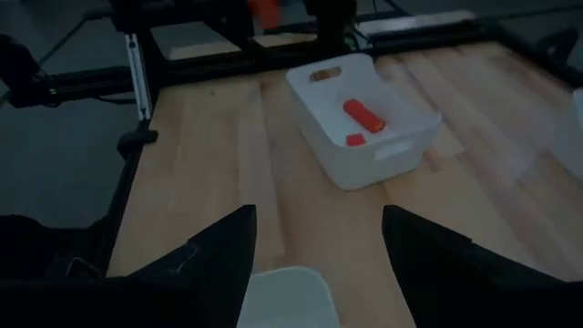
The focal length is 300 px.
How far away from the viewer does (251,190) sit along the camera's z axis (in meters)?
0.387

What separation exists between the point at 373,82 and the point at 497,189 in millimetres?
222

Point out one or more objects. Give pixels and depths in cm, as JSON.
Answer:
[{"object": "red tray", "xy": [365, 118], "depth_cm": 45.4}]

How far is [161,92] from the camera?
0.577m

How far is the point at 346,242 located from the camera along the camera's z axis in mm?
327

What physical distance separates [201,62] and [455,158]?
514 mm

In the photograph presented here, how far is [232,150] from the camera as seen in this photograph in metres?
0.444

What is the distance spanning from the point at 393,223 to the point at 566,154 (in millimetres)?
419

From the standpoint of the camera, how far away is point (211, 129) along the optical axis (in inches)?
19.01

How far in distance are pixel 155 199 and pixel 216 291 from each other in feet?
1.186

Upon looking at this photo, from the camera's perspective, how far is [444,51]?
0.619 metres

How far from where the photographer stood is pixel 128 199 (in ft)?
1.281

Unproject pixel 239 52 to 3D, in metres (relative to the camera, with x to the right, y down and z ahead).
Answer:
(-0.117, -0.241, 0.627)

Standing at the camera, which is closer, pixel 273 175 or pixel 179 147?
pixel 273 175

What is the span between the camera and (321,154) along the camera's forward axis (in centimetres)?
39.2

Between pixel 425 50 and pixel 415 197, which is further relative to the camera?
pixel 425 50

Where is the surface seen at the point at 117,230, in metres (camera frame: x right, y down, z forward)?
(-0.217, 0.079, 0.359)

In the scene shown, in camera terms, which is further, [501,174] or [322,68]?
[322,68]
